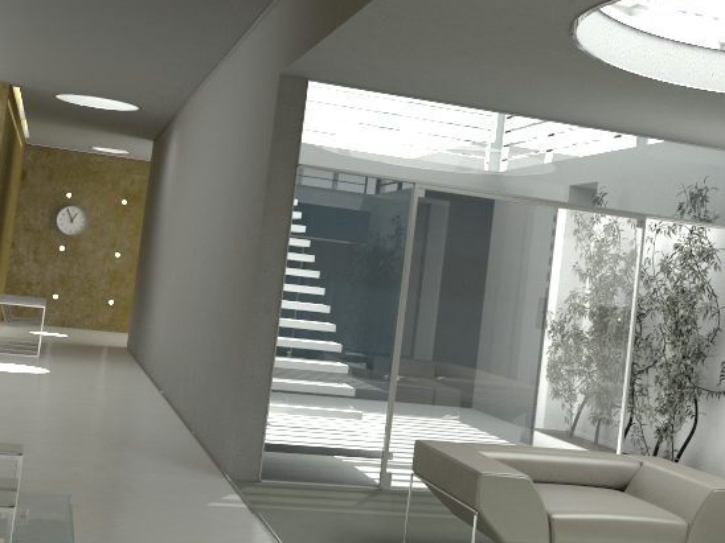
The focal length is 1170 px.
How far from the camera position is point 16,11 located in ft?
32.4

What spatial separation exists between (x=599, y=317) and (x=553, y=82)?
2.15 metres

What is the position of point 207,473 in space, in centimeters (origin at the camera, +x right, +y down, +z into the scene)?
(-103, 134, 794)

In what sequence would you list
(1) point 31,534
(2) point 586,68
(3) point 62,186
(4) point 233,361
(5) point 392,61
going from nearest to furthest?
1. (1) point 31,534
2. (2) point 586,68
3. (5) point 392,61
4. (4) point 233,361
5. (3) point 62,186

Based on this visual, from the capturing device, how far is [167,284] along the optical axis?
1364 cm

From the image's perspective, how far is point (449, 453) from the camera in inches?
229

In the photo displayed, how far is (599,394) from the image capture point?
843 cm

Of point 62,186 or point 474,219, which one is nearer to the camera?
point 474,219

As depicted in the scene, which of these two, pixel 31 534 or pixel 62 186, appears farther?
pixel 62 186

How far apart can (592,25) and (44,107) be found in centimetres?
1170

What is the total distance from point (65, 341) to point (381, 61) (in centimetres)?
1279

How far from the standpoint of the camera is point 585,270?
8386mm

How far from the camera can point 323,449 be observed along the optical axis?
7968mm

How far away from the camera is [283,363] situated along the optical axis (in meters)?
7.89

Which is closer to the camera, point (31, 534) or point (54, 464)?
point (31, 534)

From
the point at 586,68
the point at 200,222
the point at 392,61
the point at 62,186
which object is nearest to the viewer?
the point at 586,68

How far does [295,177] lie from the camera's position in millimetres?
7884

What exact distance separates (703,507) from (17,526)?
10.3 ft

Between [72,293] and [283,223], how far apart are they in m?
15.2

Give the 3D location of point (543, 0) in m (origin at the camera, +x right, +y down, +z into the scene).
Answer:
(0.80, -1.20, 5.13)

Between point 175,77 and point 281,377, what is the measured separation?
5.36 meters

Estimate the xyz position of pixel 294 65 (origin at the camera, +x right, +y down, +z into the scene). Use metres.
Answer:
(-0.43, -1.31, 7.47)

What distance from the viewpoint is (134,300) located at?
1854 centimetres
